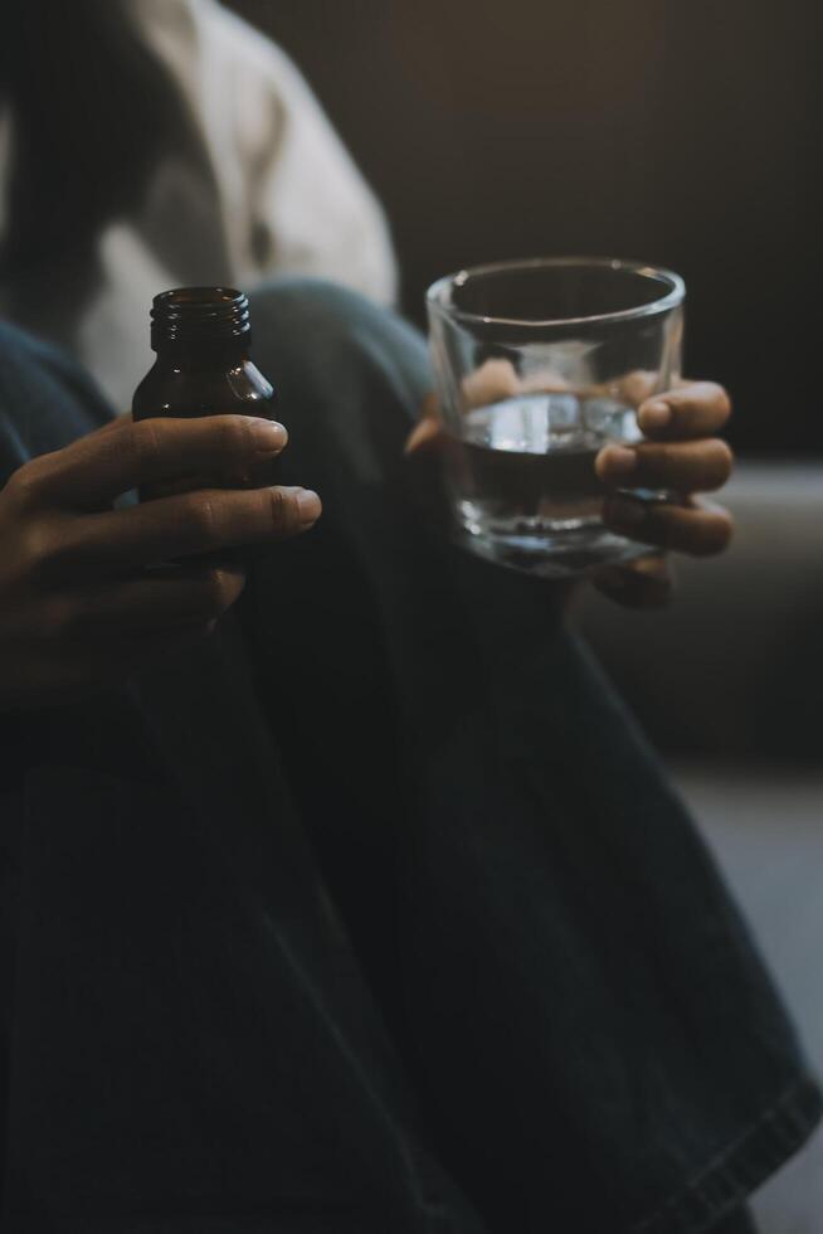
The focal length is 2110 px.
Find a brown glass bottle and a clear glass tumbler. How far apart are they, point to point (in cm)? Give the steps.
Brown glass bottle: at (203, 360), depth ≈ 61.9 cm
Clear glass tumbler: at (548, 398), depth ≈ 72.3 cm
Gap across the image ≈ 10.8 cm
Depth gap = 72.3 - 61.9 = 10.4 cm
Distance = √(gap across the image² + depth gap²) = √(10.8² + 10.4²) = 15.0 cm
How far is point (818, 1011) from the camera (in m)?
0.86
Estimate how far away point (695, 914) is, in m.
0.81
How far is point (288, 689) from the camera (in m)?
0.78
